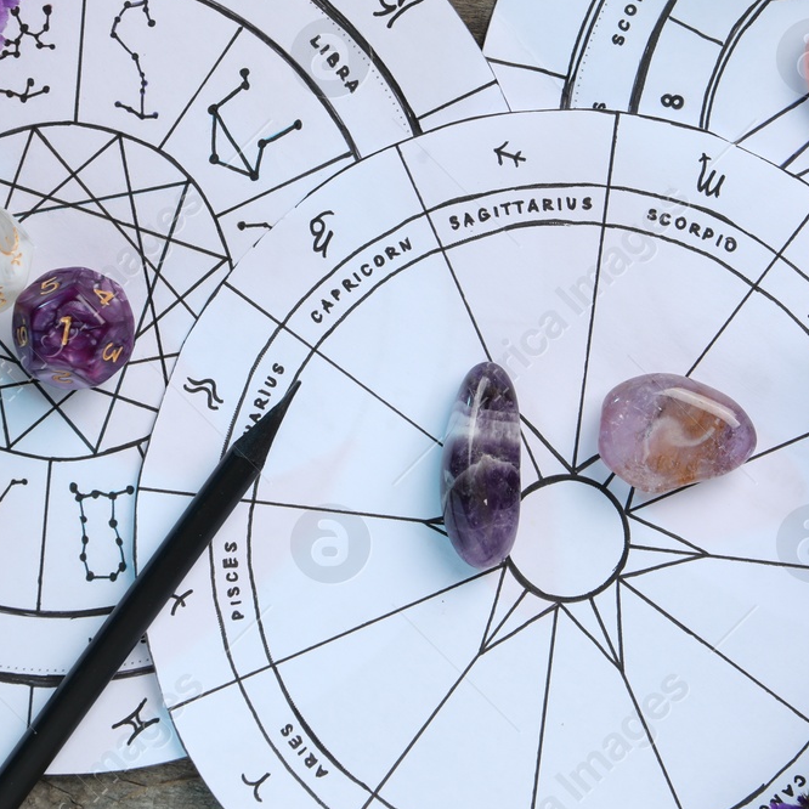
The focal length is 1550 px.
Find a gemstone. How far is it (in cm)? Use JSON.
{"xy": [482, 467], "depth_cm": 23.9}
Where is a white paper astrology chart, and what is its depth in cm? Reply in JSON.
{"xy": [98, 173], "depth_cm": 25.0}
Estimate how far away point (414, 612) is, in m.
0.25
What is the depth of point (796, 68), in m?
0.25
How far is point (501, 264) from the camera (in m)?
0.25
